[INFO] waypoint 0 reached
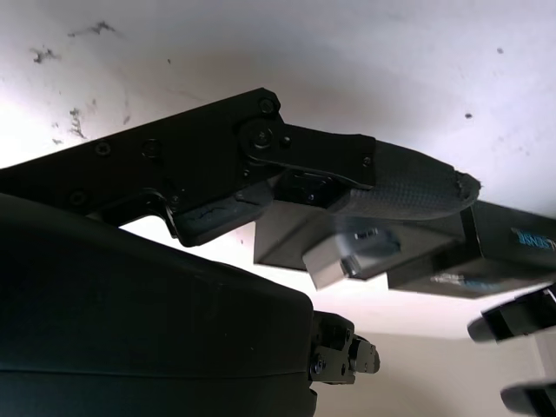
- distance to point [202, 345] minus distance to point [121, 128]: -0.10 m
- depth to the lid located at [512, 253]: 0.20 m
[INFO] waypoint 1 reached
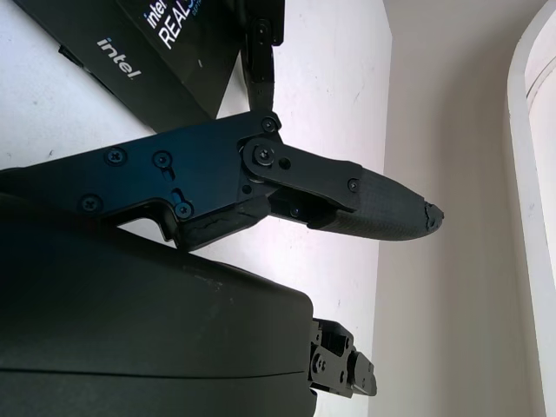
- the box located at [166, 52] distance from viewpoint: 0.17 m
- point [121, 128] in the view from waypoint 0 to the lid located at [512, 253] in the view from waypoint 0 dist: 0.23 m
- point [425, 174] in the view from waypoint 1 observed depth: 0.68 m
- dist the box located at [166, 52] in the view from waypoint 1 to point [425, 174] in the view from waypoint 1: 0.61 m
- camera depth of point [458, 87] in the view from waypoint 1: 0.72 m
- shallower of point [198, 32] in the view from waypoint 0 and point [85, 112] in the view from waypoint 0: point [198, 32] in the view from waypoint 0
